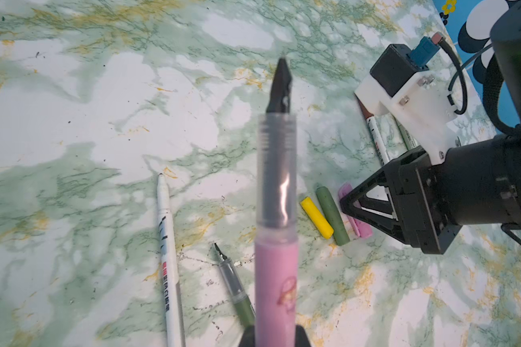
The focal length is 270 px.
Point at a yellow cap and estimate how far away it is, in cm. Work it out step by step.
Location: (316, 216)
Edges: (303, 199), (330, 236)
Size in the image = √((330 − 303)² + (236 − 199)²) = 46 px
Actual size ≈ 4.2 cm
Distance from the camera = focal length × actual size / size in the image = 270 × 4.2 / 46 = 24.7 cm
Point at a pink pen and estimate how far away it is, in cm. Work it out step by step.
Location: (284, 193)
Edges: (254, 250), (298, 250)
Size in the image = 298 − 254 = 44 px
Actual size ≈ 1.1 cm
Distance from the camera = focal length × actual size / size in the image = 270 × 1.1 / 44 = 6.8 cm
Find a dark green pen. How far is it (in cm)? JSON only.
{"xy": [241, 301], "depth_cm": 20.2}
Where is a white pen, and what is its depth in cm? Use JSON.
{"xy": [171, 288], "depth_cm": 18.2}
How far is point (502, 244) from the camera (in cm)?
42.9
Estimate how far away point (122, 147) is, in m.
0.203
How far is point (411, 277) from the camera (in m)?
0.308
